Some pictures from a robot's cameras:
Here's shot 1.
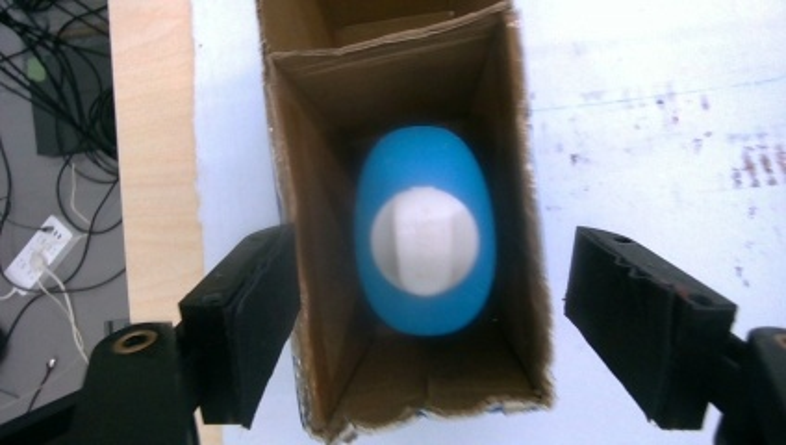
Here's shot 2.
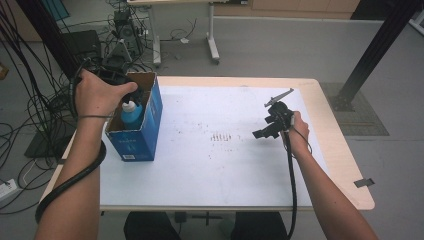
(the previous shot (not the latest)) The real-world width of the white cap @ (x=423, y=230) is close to 1.2 in.
